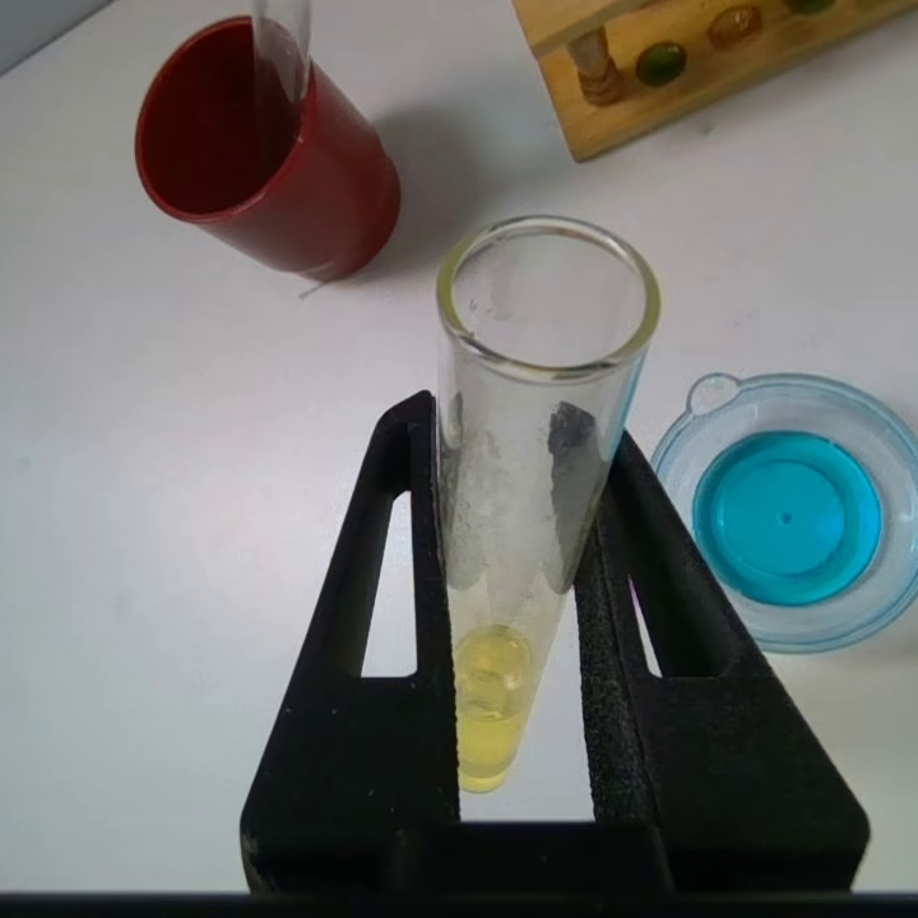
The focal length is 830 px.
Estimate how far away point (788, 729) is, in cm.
7.5
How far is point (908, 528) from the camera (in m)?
0.281
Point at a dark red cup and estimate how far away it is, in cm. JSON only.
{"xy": [302, 214], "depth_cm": 31.9}
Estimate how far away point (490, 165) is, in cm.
36.7
